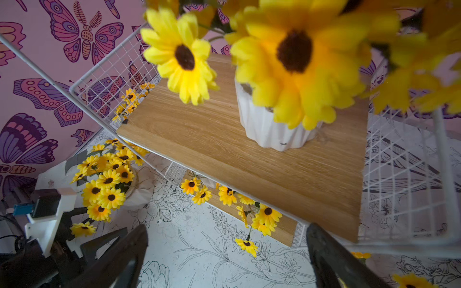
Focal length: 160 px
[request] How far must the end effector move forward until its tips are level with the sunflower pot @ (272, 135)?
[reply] 7.7 centimeters
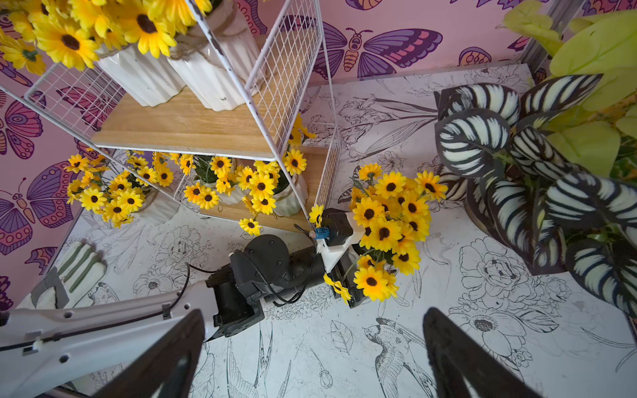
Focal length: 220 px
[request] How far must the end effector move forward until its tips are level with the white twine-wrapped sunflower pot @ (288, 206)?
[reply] 30.5 centimeters
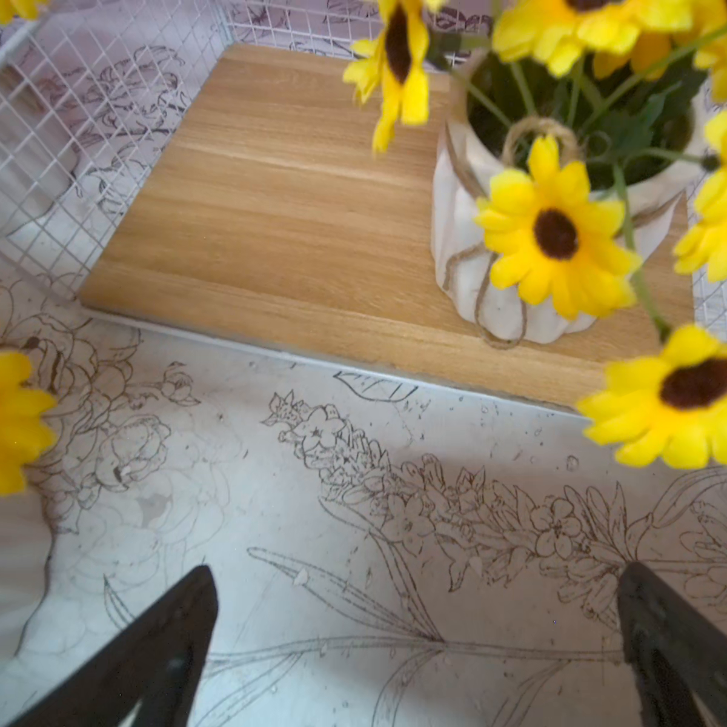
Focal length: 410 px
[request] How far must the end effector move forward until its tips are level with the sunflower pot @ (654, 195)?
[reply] 6.5 centimeters
